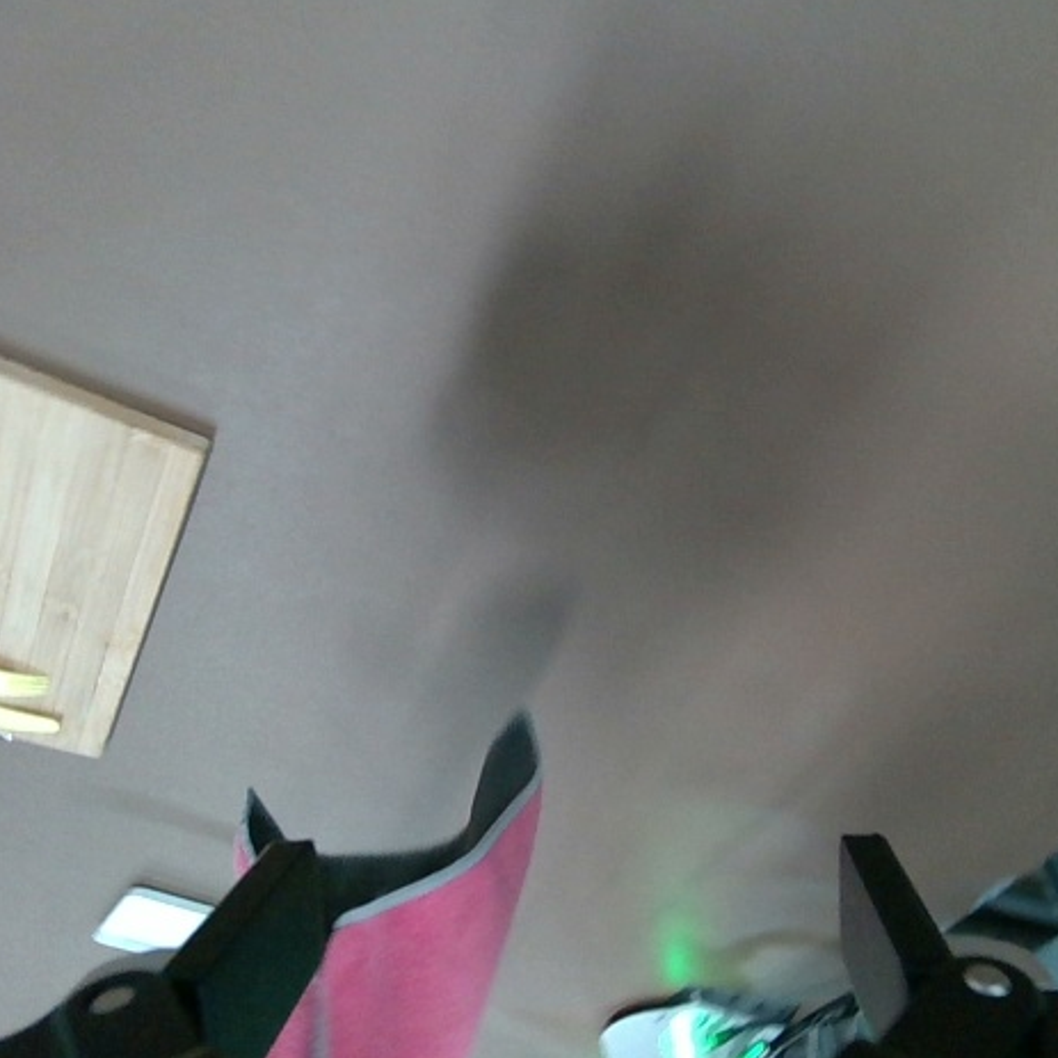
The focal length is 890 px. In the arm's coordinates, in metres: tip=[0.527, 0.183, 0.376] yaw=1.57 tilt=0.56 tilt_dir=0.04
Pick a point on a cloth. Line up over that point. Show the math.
Cloth: pixel (419, 919)
Going straight down, the gripper lands at: (592, 188)
Error right in the picture: about -0.068 m
Error up in the picture: about -0.163 m
Picture right, in the arm's axes = (cos(yaw), sin(yaw)) = (cos(1.57), sin(1.57)) = (0.001, 1.000)
Picture up, in the arm's axes = (-sin(yaw), cos(yaw)) = (-1.000, 0.001)
Move = error right * picture right + error up * picture up = -0.068 * (0.001, 1.000) + (-0.163) * (-1.000, 0.001) = (0.163, -0.068) m
Goal = tip + move = (0.527, 0.183) + (0.163, -0.068) = (0.690, 0.115) m
Distance to move = sqrt(0.163^2 + (-0.068)^2) = 0.177 m
Lined up to begin with (within 0.02 m)? 0.177 >= 0.02, so no
